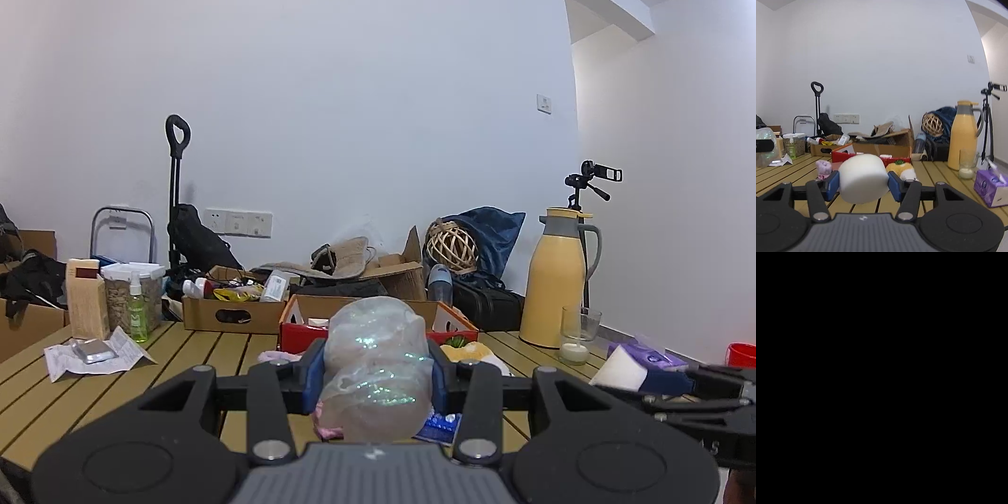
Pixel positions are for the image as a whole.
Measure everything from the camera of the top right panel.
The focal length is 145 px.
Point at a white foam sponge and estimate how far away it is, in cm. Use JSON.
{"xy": [863, 180], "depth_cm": 11.8}
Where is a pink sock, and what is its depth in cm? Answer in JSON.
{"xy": [824, 169], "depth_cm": 46.0}
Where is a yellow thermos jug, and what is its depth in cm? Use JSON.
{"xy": [963, 137], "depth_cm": 50.6}
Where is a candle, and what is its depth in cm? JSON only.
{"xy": [966, 165], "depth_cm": 43.2}
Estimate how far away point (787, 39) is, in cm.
136.4
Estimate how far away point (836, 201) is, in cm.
34.8
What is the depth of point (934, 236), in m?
0.040
